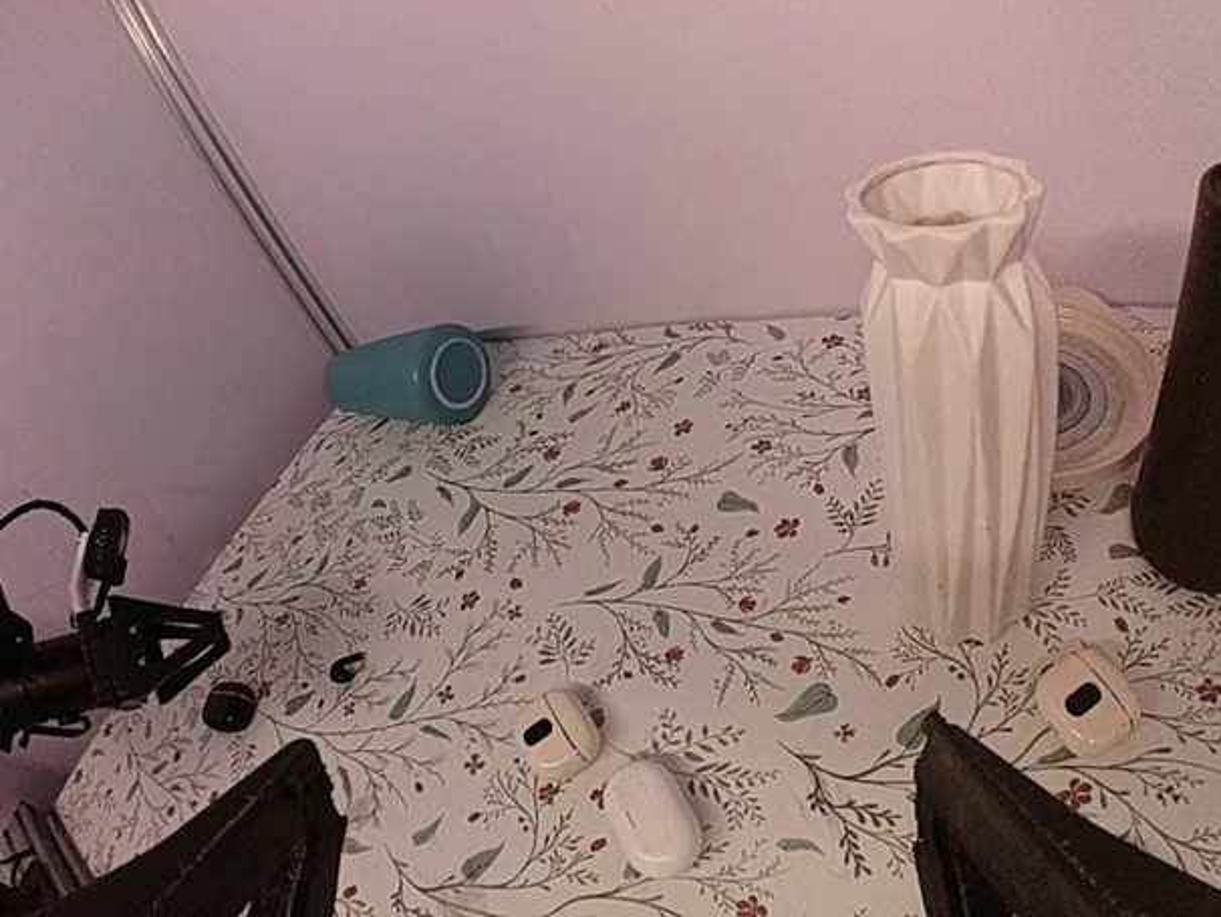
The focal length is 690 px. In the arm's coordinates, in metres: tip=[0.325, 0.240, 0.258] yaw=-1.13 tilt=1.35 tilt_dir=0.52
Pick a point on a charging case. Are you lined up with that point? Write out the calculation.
Charging case: pixel (655, 825)
Where the gripper would land, going straight down: below the image
Offset right in the image ≈ -0.072 m
Offset up in the image ≈ 0.072 m
Image right, in the arm's axes = (cos(yaw), sin(yaw)) = (cos(-1.13), sin(-1.13)) = (0.427, -0.904)
Image up, in the arm's axes = (-sin(yaw), cos(yaw)) = (0.904, 0.427)
Move = offset right * image right + offset up * image up = -0.072 * (0.427, -0.904) + 0.072 * (0.904, 0.427) = (0.034, 0.096) m
Target = tip + move = (0.325, 0.240) + (0.034, 0.096) = (0.359, 0.336) m
Length of the move = sqrt(0.034^2 + 0.096^2) = 0.102 m
Lined up (within 0.02 m)? 0.102 >= 0.02, so no
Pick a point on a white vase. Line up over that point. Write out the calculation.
White vase: pixel (960, 311)
Where the gripper would land, going straight down: below the image
Offset right in the image ≈ 0.105 m
Offset up in the image ≈ 0.141 m
Image right, in the arm's axes = (cos(yaw), sin(yaw)) = (cos(-1.13), sin(-1.13)) = (0.427, -0.904)
Image up, in the arm's axes = (-sin(yaw), cos(yaw)) = (0.904, 0.427)
Move = offset right * image right + offset up * image up = 0.105 * (0.427, -0.904) + 0.141 * (0.904, 0.427) = (0.172, -0.035) m
Target = tip + move = (0.325, 0.240) + (0.172, -0.035) = (0.497, 0.205) m
Length of the move = sqrt(0.172^2 + (-0.035)^2) = 0.176 m
Lined up before moving (within 0.02 m)? 0.176 >= 0.02, so no
